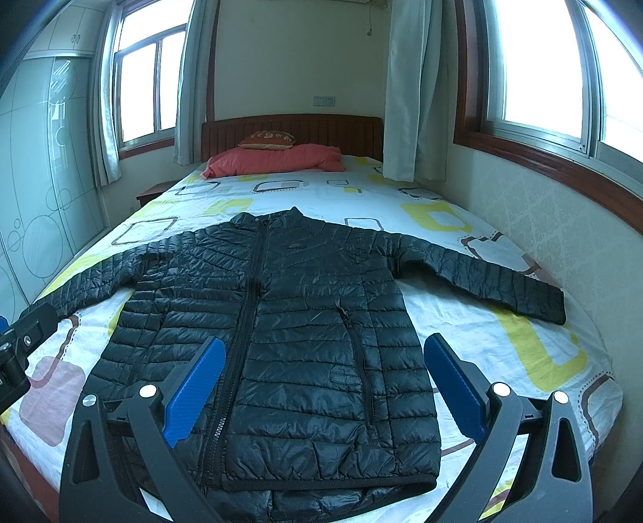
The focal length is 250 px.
**Question:** Please report the distance between the lens and the wooden headboard at pixel (322, 128). Give it in cm. Round it.
**Answer:** 173 cm

**Question:** Judging by depth only, is the spot at (244, 288) nearer to the viewer than the spot at (524, 192)?
**Answer:** yes

**Question:** Is it the case that the spot at (198, 170) lies farther from the camera than the spot at (317, 310)?
**Answer:** yes

**Question:** ok so the spot at (265, 449) and the spot at (376, 100), which one is further away from the camera in this shot
**Answer:** the spot at (376, 100)

**Question:** Tell me how far it is between the wooden headboard at pixel (322, 128) and the spot at (265, 449). Give it in cm. Round it.
**Answer:** 200 cm

